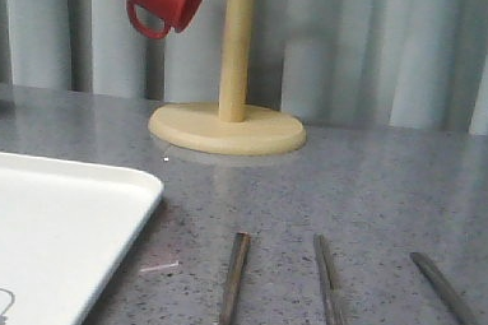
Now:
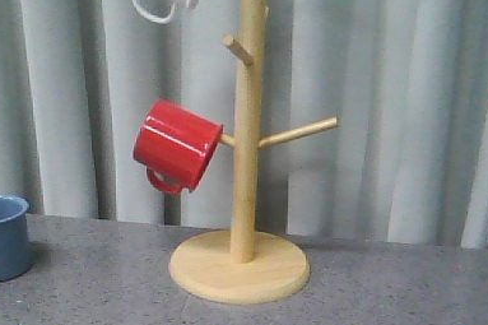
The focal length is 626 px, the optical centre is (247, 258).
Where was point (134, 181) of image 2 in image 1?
[113, 52]
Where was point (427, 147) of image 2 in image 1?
[438, 11]
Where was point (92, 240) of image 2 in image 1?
[63, 103]
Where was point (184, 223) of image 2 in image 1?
[167, 99]
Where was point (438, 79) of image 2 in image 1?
out of view
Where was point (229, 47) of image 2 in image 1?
out of view
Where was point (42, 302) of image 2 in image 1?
[2, 138]
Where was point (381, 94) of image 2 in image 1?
out of view
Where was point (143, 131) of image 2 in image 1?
out of view
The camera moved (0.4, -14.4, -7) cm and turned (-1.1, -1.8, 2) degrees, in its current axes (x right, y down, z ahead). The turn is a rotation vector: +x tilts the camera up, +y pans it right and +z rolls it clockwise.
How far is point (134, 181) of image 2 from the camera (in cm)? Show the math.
Same point in image 1: (113, 52)
Lens distortion: small
With the camera's turn undone = (113, 52) rotated by (1.1, 1.8, -2) degrees = (125, 44)
Shift in y = 44 − 181 = -137 px
Pixels from centre = 44 − 258 = -214 px
Depth = (focal length × move down − pixels from centre × move ahead) ÷ shift = (626 × (-14.4) − (-214) × (-7)) ÷ (-137) = (-9014.4 − 1498) ÷ (-137) = -10512.4 ÷ (-137) = 76.7 cm
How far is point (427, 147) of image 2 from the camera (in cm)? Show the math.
Same point in image 1: (438, 11)
Lens distortion: small
With the camera's turn undone = (438, 11) rotated by (1.1, 1.8, -2) degrees = (452, -13)
Shift in y = -13 − 147 = -160 px
Pixels from centre = -13 − 258 = -271 px
Depth = (focal length × move down − pixels from centre × move ahead) ÷ shift = (626 × (-14.4) − (-271) × (-7)) ÷ (-160) = (-9014.4 − 1897) ÷ (-160) = -10911.4 ÷ (-160) = 68.2 cm
